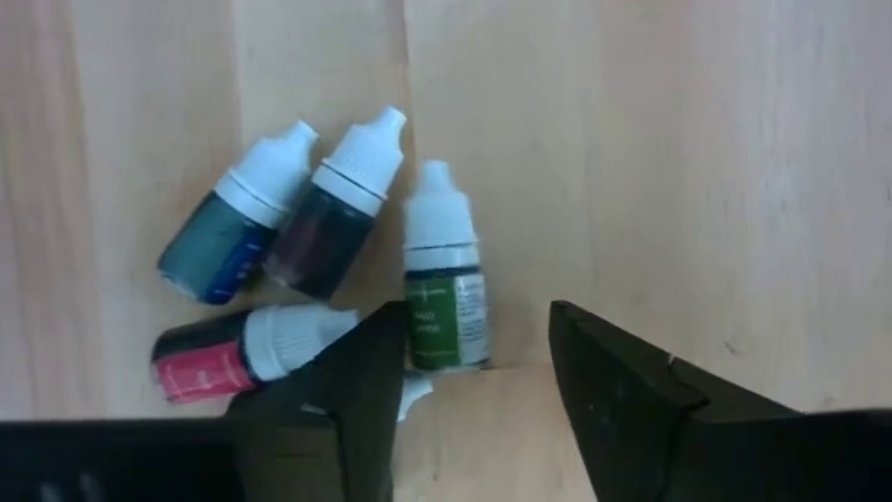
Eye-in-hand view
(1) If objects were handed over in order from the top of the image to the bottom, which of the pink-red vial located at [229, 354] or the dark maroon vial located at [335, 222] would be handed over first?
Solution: the dark maroon vial
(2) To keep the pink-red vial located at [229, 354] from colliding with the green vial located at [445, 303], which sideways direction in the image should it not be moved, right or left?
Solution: right
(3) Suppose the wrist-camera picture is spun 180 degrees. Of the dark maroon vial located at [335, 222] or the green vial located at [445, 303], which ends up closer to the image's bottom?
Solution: the dark maroon vial
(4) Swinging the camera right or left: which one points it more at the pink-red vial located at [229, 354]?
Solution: left
